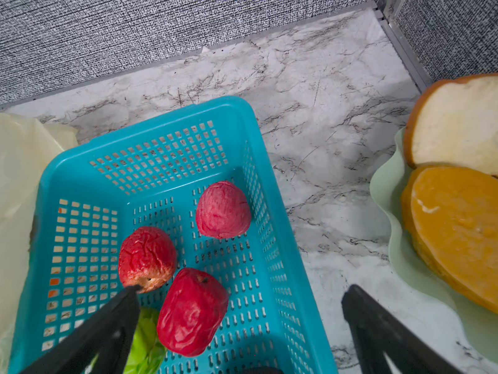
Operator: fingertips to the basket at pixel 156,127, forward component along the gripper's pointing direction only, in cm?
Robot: 18.7 cm
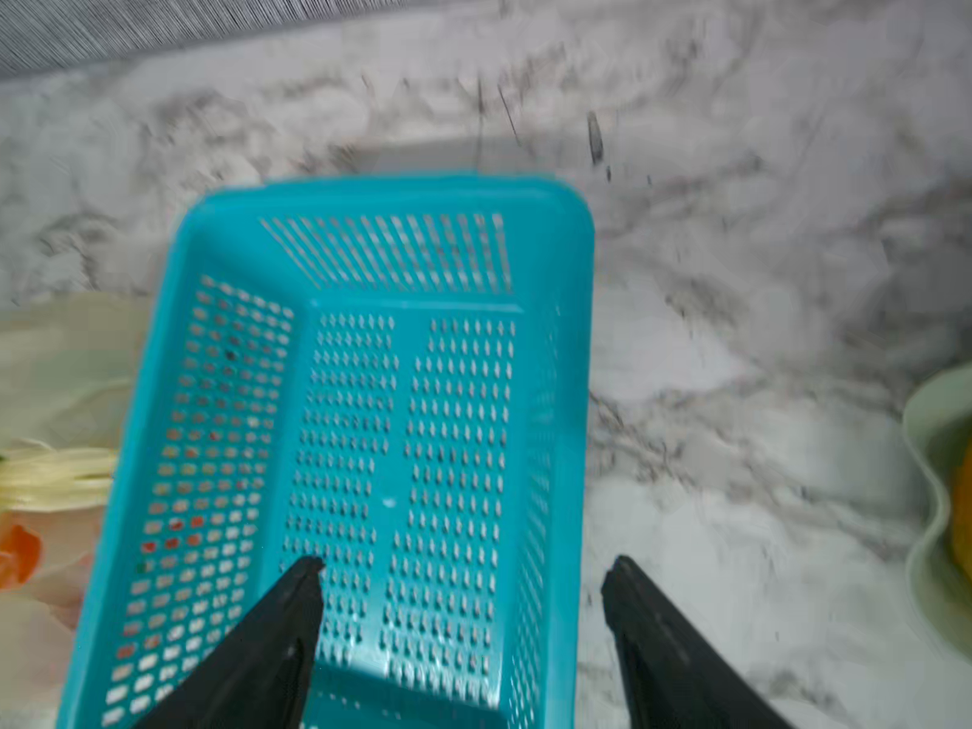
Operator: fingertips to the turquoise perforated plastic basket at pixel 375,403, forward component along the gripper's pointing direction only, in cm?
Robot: 21.0 cm
